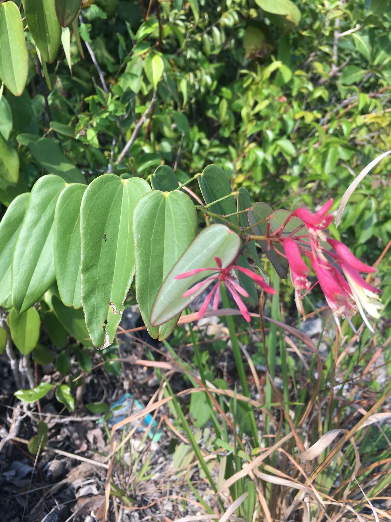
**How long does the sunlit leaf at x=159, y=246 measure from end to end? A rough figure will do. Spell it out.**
Six centimetres

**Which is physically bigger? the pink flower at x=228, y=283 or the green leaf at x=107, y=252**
The green leaf

